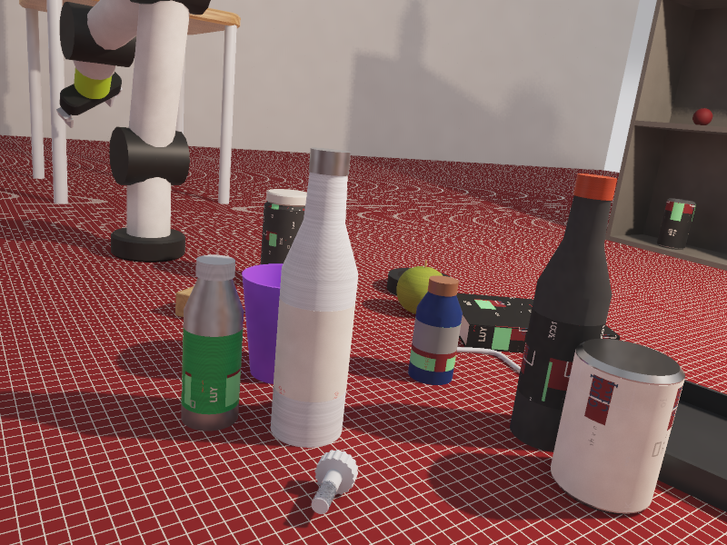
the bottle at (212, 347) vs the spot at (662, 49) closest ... bottle at (212, 347)
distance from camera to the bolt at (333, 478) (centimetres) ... 39.5
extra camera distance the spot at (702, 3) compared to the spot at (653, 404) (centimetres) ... 104.3
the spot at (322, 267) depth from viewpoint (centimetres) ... 42.8
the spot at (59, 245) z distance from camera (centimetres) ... 95.8
